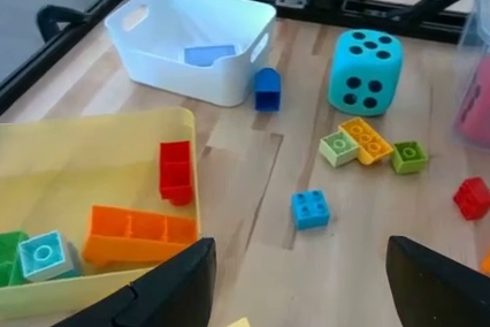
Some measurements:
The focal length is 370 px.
Using only one horizontal arrow key, which one, right or left, walks a crosshair from the red block at pixel column 473, row 198 onto the blue block at pixel column 309, row 207?
a: right
b: left
=> b: left
A puck slides from the teal die at pixel column 368, row 51 horizontally toward the right border of the image. Will it go over the image's central vertical line?
a: yes
b: no
=> b: no
On a centred gripper, which side is a bumper pad against the teal die at pixel column 368, row 51 least needed, right or left?
a: left
b: right
=> a: left
Suppose the blue block at pixel column 309, row 207 is dragged straight away from the red block at pixel column 473, row 198. Which way does it move in the camera's view, left or right?
a: right
b: left
=> b: left
Discarding the one that sits lower in the picture, which of the teal die at pixel column 368, row 51 or the red block at pixel column 473, row 198 is kept?
a: the red block
b: the teal die
=> b: the teal die
